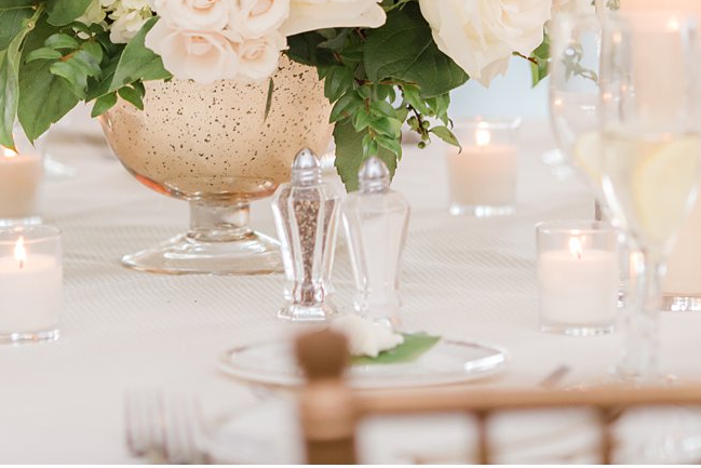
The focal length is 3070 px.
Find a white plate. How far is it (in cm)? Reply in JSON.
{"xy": [367, 375], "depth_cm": 154.4}
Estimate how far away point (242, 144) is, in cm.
184.3
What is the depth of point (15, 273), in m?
1.67
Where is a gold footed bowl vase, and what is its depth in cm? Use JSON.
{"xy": [218, 161], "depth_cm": 184.9}
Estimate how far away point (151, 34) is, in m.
1.72
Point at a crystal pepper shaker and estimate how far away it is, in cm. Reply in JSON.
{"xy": [307, 239], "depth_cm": 171.0}
